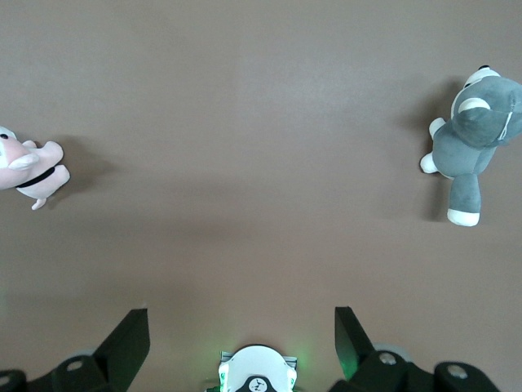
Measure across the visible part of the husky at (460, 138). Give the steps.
Actual size ≈ 12.5 cm
Opposite edges: (430, 124), (493, 155)
Size in the image = sqrt((493 - 430)^2 + (155 - 124)^2) = 70 px
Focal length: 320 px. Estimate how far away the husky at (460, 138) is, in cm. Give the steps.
Distance from the camera = focal length * actual size / size in the image = 320 * 12.5 / 70 = 57.1 cm
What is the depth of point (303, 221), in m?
0.69
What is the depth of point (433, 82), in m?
0.62
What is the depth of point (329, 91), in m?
0.63
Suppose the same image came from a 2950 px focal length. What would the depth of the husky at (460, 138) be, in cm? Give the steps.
Distance from the camera = focal length * actual size / size in the image = 2950 * 12.5 / 70 = 526.8 cm
